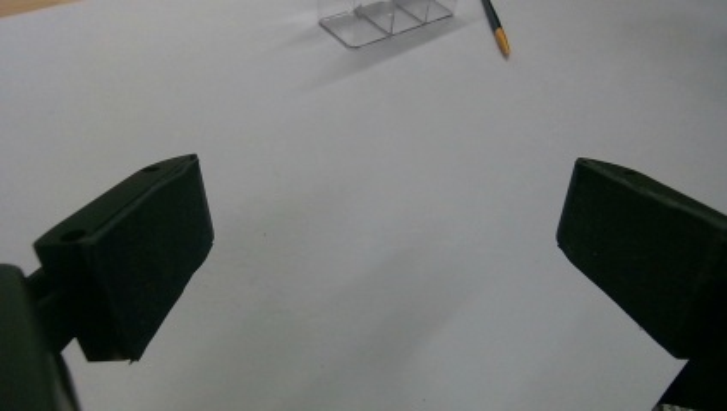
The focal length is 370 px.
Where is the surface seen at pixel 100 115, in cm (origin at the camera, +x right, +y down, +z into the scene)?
(-18.1, -6.2, 25.4)

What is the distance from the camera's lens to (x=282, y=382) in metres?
0.162

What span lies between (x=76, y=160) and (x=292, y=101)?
14.2 centimetres

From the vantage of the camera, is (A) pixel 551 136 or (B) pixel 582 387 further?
(A) pixel 551 136

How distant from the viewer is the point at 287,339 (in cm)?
17.3

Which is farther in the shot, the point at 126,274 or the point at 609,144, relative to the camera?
the point at 609,144

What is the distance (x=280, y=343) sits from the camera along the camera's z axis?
17.2cm

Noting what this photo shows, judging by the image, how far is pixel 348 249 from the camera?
20.4 cm

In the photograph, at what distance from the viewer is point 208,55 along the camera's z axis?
303mm

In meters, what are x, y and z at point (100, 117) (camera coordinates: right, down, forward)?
(-0.181, -0.061, 0.253)

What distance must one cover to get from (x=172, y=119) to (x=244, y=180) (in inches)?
3.12

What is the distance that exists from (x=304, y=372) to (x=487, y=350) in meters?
0.086

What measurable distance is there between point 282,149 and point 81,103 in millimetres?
150

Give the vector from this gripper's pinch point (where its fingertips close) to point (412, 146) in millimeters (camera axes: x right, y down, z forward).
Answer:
(28, -36, 147)

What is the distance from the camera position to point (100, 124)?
9.81 inches

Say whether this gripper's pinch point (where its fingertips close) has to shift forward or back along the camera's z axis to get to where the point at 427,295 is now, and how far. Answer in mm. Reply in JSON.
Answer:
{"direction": "forward", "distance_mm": 83}

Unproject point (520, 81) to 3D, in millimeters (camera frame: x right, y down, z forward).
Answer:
(130, -103, 306)

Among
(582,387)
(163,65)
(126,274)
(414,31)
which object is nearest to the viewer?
(126,274)

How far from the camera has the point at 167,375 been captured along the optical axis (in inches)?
6.32

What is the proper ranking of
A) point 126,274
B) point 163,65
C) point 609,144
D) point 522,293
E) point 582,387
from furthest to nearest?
point 163,65
point 609,144
point 522,293
point 582,387
point 126,274

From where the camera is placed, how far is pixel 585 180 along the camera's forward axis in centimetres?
8.1

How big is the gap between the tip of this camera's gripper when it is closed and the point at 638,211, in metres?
0.061

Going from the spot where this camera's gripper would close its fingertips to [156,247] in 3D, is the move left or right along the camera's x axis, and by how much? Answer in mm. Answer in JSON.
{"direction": "left", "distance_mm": 45}

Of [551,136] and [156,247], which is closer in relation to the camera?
[156,247]

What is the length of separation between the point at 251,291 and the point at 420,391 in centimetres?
9.3

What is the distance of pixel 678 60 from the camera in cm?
34.1
